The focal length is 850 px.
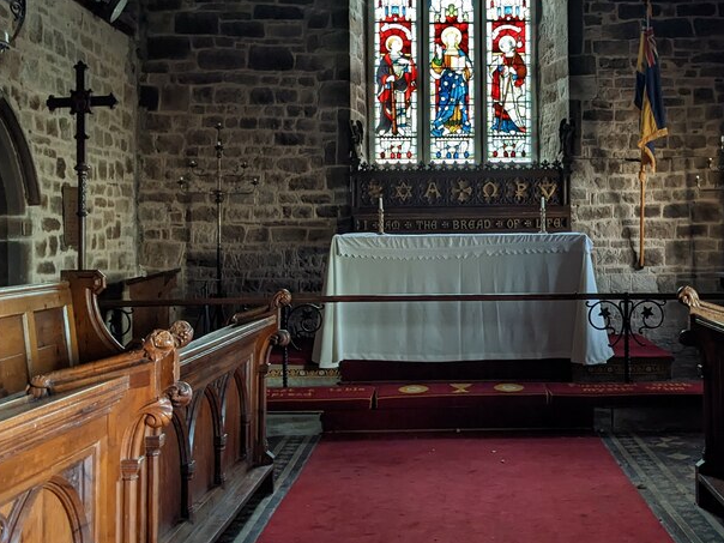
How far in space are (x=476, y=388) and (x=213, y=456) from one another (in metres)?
2.25

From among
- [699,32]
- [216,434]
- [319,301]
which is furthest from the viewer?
[699,32]

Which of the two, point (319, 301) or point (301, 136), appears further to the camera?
point (301, 136)

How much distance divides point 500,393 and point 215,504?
7.31 ft

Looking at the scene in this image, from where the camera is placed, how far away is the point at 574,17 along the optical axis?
8098 mm

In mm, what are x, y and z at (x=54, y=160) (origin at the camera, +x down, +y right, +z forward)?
(-893, -2415, 6925)

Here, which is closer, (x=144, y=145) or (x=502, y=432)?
(x=502, y=432)

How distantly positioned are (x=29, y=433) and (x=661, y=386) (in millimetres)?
4424

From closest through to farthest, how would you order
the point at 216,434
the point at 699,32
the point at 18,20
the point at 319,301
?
the point at 216,434
the point at 18,20
the point at 319,301
the point at 699,32

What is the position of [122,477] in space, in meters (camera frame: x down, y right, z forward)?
(0.58, -0.67, 2.54)

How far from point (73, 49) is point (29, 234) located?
1679 mm

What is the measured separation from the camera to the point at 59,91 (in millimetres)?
6952

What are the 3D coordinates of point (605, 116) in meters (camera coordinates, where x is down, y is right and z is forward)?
(-1.52, 2.41, 8.09)

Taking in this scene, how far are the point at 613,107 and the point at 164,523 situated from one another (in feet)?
21.0

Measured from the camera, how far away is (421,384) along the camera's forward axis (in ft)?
19.0

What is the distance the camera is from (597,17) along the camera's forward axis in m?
8.10

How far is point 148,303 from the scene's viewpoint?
234 inches

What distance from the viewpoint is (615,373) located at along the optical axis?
5897 mm

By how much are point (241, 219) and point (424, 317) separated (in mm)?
3014

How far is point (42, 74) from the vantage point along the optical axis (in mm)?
6650

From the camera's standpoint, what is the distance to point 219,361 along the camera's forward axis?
3615 millimetres

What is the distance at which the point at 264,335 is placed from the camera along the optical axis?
4417 millimetres

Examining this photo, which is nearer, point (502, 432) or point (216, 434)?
point (216, 434)
